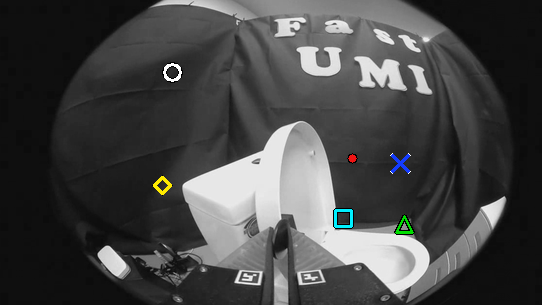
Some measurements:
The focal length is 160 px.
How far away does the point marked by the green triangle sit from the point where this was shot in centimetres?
77.1 cm
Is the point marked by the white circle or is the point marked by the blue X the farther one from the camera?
the point marked by the blue X
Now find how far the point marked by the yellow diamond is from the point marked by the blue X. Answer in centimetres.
156.6 cm
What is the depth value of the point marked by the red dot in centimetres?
94.9 cm
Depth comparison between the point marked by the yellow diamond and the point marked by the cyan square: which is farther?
the point marked by the cyan square
